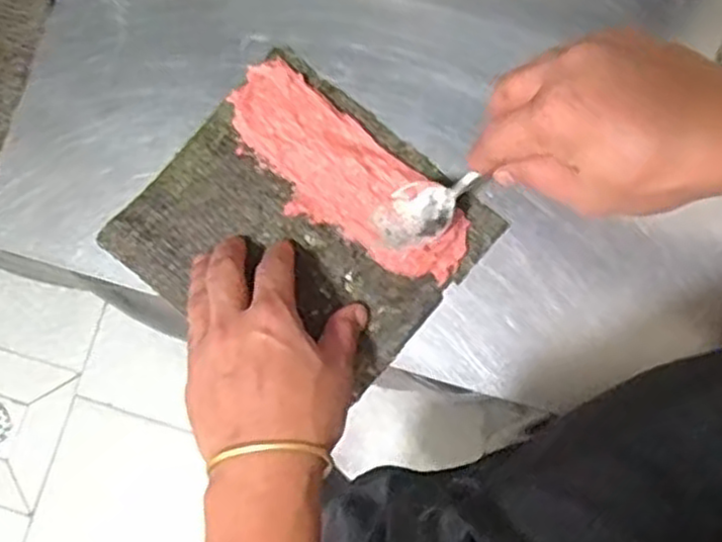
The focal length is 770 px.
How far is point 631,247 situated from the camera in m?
0.491

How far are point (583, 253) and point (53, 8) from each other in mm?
402

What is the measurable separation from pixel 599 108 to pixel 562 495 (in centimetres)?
17.4

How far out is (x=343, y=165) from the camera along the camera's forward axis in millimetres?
503

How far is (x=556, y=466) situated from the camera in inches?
11.05

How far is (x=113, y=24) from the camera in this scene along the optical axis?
0.537m

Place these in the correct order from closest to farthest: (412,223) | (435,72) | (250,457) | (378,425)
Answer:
(250,457) < (412,223) < (435,72) < (378,425)

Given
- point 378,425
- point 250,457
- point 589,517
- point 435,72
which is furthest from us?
point 378,425

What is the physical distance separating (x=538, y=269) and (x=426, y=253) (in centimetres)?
7.5

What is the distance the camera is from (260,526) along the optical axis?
363mm

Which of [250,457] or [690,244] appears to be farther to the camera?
[690,244]

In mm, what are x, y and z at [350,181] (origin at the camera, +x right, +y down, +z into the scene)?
(-7, -59, 503)

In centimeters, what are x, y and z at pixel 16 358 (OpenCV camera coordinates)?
(-59.6, 15.1, 133.0)

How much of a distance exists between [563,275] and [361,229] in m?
0.134

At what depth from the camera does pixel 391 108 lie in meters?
0.518

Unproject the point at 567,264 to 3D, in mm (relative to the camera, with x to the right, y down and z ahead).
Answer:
(133, -4, 495)

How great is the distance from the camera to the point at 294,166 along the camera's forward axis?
507mm

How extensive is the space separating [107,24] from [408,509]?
0.416 m

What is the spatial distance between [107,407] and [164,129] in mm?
904

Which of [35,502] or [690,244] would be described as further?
[35,502]

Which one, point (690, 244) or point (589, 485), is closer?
point (589, 485)

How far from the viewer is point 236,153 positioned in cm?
51.8

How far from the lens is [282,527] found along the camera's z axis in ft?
1.195
